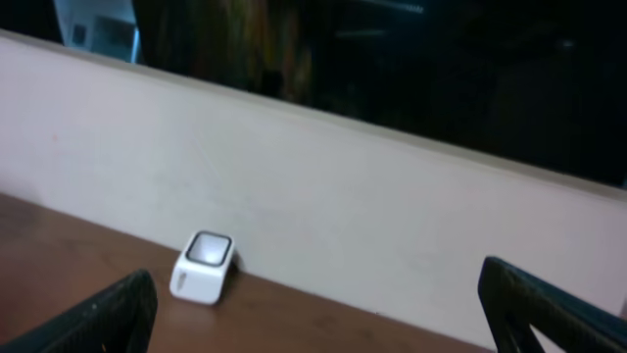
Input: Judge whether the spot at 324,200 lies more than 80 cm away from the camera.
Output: No.
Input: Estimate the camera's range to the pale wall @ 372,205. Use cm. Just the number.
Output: 64.1
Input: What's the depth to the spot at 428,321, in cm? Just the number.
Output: 66.5
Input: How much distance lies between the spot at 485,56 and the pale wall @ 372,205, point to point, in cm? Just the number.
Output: 34.5
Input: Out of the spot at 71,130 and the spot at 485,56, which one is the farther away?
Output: spot at 71,130
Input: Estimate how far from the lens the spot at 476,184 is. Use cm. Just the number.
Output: 61.0
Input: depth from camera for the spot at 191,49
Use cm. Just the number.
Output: 65.0
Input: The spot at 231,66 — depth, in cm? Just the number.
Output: 64.5
